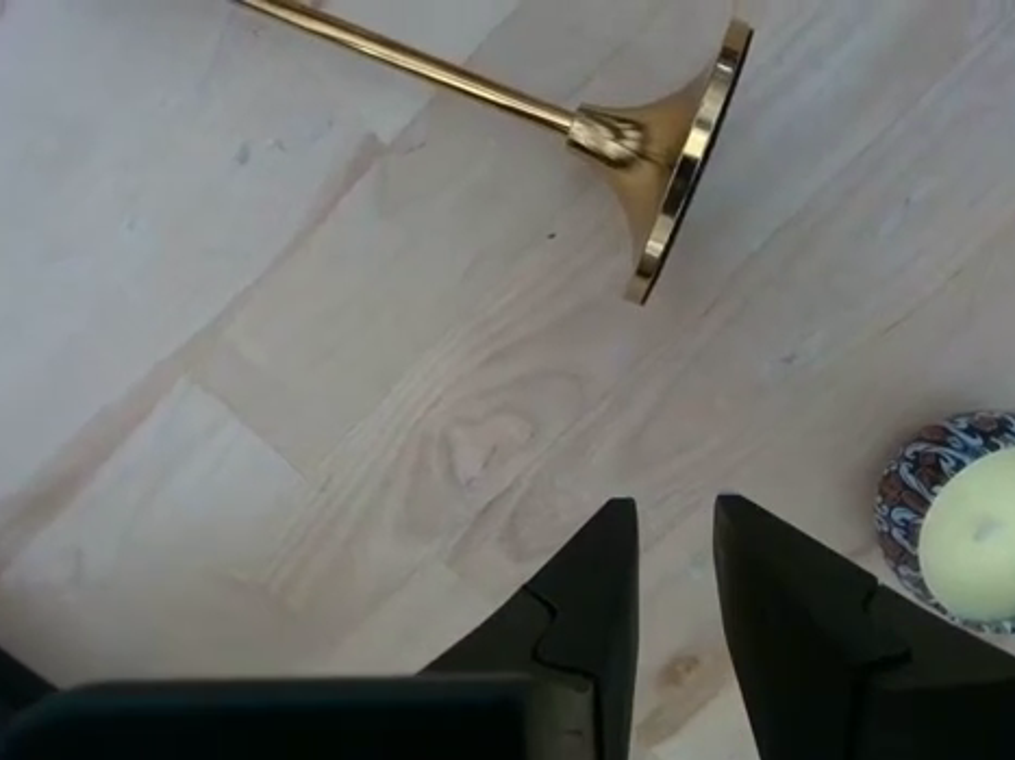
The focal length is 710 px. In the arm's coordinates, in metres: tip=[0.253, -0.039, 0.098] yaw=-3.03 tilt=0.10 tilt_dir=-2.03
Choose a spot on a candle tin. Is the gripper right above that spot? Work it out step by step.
Candle tin: at (1003, 522)
Spot straight below the gripper: (621, 366)
Error right in the image ≈ 0.105 m
Error up in the image ≈ -0.039 m
Image right, in the arm's axes = (cos(yaw), sin(yaw)) = (cos(-3.03), sin(-3.03)) = (-0.994, -0.111)
Image up, in the arm's axes = (-sin(yaw), cos(yaw)) = (0.111, -0.994)
Move = error right × image right + error up × image up = 0.105 × (-0.994, -0.111) + (-0.039) × (0.111, -0.994) = (-0.109, 0.027) m
Goal = tip + move = (0.253, -0.039) + (-0.109, 0.027) = (0.144, -0.012) m
Distance to move = √((-0.109)² + 0.027²) = 0.112 m
Lined up (within 0.02 m)? 0.112 ≥ 0.02, so no
